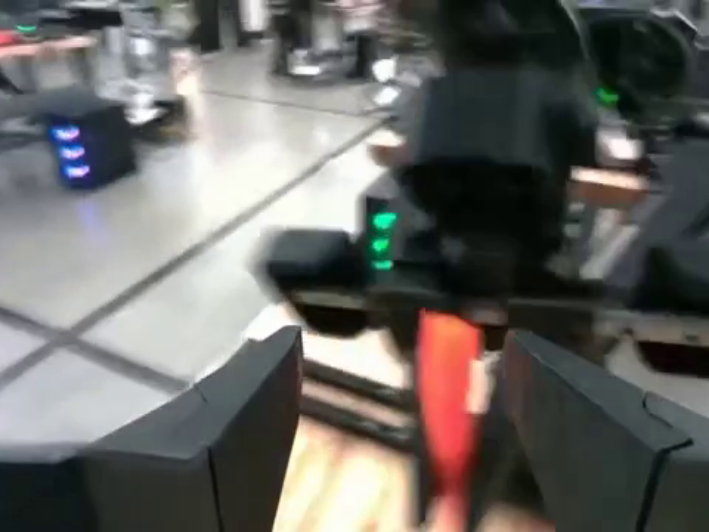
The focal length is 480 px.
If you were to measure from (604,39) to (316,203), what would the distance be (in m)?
2.879

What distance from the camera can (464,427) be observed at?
14.7 centimetres

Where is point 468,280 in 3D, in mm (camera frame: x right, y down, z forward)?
(41, 5, 168)

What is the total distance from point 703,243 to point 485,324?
0.073 m

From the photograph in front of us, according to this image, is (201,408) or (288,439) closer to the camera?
(201,408)

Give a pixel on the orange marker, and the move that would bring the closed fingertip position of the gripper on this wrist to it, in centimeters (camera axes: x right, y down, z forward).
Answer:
(448, 399), offset (1.6, 2.3, 4.2)

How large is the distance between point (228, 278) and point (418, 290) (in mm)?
2265

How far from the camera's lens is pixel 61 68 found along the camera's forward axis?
3226 millimetres

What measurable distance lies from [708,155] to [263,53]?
6211 millimetres

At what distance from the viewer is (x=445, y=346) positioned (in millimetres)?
161

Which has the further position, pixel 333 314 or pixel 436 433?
pixel 333 314

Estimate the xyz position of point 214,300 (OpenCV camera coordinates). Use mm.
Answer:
(-634, 159, 2201)

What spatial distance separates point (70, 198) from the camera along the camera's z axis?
9.974 ft

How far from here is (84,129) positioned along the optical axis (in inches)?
117.12

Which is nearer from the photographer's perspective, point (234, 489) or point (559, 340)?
point (234, 489)

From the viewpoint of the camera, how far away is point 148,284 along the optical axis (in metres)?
2.288

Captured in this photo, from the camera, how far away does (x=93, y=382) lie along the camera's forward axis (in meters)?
1.754

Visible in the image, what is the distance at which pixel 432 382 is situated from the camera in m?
0.155
